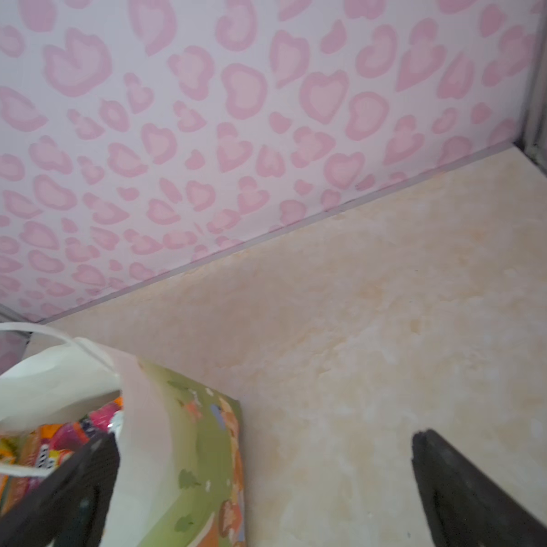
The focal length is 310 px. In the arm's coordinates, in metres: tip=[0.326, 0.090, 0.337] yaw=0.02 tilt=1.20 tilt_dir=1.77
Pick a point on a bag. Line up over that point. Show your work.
Bag: pixel (168, 455)
Spot straight below the gripper: (393, 515)
Error right in the image ≈ -0.131 m
Error up in the image ≈ 0.030 m
Image right, in the arm's axes = (cos(yaw), sin(yaw)) = (cos(0.02), sin(0.02)) = (1.000, 0.020)
Image up, in the arm's axes = (-sin(yaw), cos(yaw)) = (-0.020, 1.000)
Move = error right * image right + error up * image up = -0.131 * (1.000, 0.020) + 0.030 * (-0.020, 1.000) = (-0.132, 0.027) m
New position = tip + move = (0.326, 0.090) + (-0.132, 0.027) = (0.194, 0.117) m
Length of the move = sqrt((-0.132)^2 + 0.027^2) = 0.135 m
Lined up before moving (within 0.02 m)? 0.135 >= 0.02, so no
